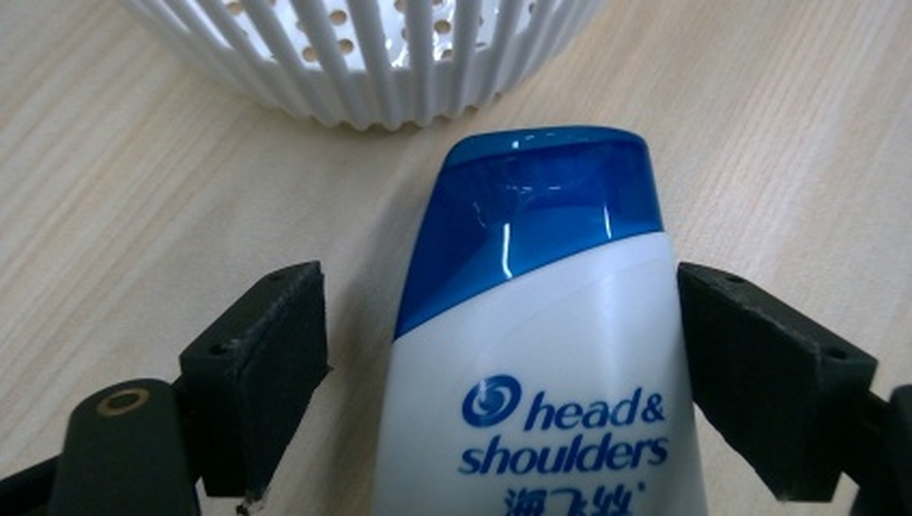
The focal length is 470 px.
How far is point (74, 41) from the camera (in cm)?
11.9
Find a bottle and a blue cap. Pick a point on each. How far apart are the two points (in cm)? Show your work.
Bottle: at (536, 424), depth ≈ 7.3 cm
Blue cap: at (543, 194), depth ≈ 8.1 cm
Gap in the image plane ≈ 3.7 cm
Depth gap = 8.1 - 7.3 = 0.8 cm
Total distance = sqrt(gap in the image plane^2 + depth gap^2) = sqrt(3.7^2 + 0.8^2) = 3.8 cm
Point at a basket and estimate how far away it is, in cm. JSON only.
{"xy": [366, 63], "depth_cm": 8.2}
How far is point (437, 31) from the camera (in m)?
0.079
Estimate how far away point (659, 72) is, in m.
0.123
